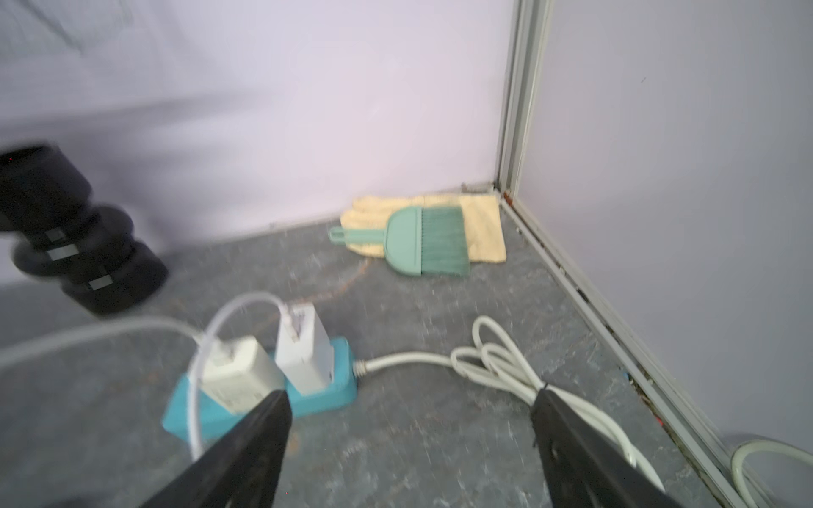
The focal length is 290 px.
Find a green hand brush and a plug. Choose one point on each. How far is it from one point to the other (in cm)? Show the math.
Green hand brush: at (421, 238), depth ≈ 40.0 cm
Plug: at (303, 358), depth ≈ 21.8 cm
Gap in the image plane ≈ 13.6 cm
Depth gap = 40.0 - 21.8 = 18.2 cm
Distance = sqrt(gap in the image plane^2 + depth gap^2) = sqrt(13.6^2 + 18.2^2) = 22.7 cm
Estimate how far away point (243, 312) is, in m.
0.361
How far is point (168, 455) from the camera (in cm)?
25.3
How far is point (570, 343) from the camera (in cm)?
29.0
